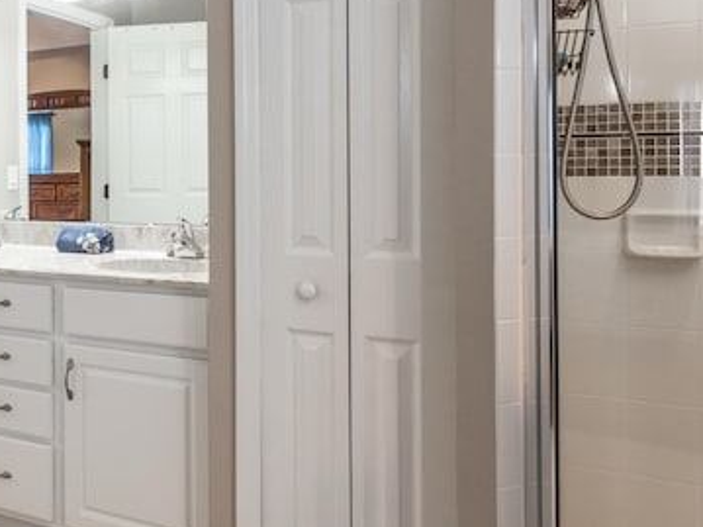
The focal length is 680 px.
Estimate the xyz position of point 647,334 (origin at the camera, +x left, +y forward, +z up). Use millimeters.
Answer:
(-541, 1363, -130)

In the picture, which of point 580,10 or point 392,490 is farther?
point 392,490

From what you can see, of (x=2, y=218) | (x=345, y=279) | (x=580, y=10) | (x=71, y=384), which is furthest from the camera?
(x=2, y=218)

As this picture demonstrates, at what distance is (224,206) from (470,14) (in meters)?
0.69

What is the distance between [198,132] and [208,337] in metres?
0.93

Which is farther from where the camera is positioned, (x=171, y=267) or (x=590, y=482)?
(x=171, y=267)

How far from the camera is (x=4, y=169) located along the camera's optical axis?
8.57 feet

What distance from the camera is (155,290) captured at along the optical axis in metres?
1.83

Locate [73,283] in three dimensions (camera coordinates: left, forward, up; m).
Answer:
(0.82, 1.92, -0.06)

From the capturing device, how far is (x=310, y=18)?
5.13 ft

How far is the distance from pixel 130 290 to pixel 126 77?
3.17 feet

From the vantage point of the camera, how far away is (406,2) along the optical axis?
1.50 metres

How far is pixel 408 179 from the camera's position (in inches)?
60.0

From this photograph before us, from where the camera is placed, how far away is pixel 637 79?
4.25 feet

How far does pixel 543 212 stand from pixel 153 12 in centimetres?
167

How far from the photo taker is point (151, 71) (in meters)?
2.38

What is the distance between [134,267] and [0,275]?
427 millimetres

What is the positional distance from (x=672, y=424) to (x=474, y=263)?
0.45 m

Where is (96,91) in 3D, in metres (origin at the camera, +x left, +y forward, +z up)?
(0.97, 2.46, 0.65)

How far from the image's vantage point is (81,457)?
1.93 metres

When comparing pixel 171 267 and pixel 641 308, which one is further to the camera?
pixel 171 267

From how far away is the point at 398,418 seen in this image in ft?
5.15

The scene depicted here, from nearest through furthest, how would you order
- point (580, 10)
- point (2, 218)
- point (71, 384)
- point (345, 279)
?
point (580, 10) → point (345, 279) → point (71, 384) → point (2, 218)
